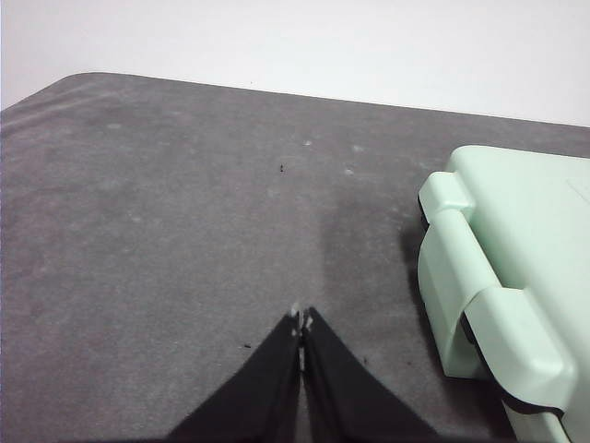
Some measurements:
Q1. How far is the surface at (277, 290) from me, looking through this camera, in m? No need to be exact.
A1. approximately 0.30 metres

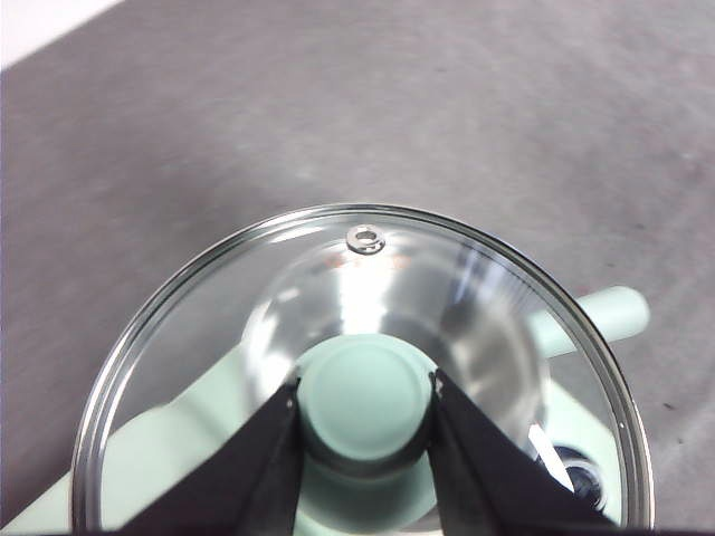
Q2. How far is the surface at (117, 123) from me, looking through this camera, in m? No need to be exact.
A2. approximately 0.47 metres

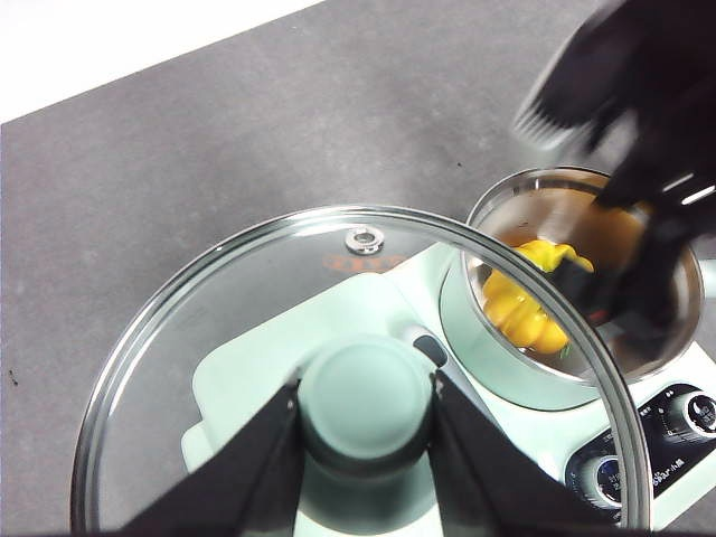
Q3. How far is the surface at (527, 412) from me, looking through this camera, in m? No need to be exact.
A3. approximately 0.37 metres

